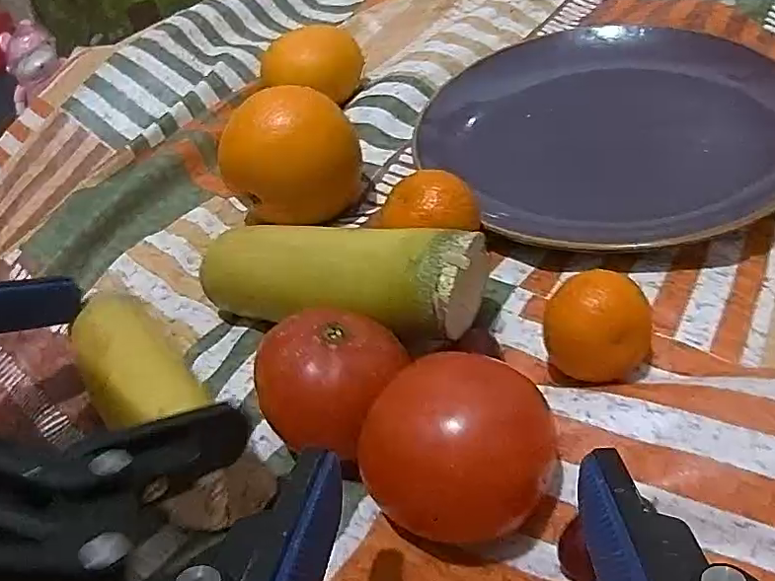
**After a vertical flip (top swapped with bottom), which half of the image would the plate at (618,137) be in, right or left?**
right

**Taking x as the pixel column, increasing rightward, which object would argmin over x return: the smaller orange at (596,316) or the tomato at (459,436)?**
the tomato

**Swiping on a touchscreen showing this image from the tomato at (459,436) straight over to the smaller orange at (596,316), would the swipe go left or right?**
right

